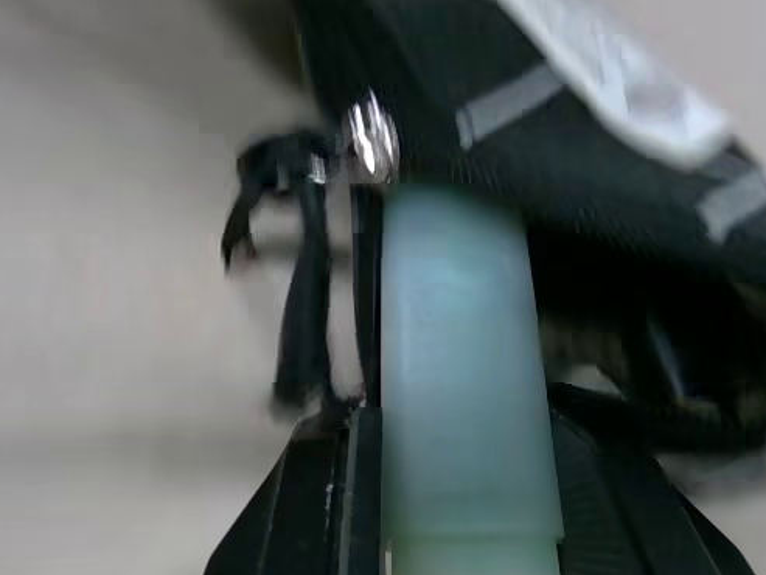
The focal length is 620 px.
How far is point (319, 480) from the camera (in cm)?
6.9
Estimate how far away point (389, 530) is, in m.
0.078
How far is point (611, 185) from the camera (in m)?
0.082
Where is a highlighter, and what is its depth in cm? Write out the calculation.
Pixel: (463, 421)
Endpoints: (382, 390), (544, 388)
Size in the image = √((544 - 382)² + (390 - 388)²) = 162 px
True size ≈ 2.2 cm
Depth = focal length × true size / size in the image = 620 × 2.2 / 162 = 8.4 cm
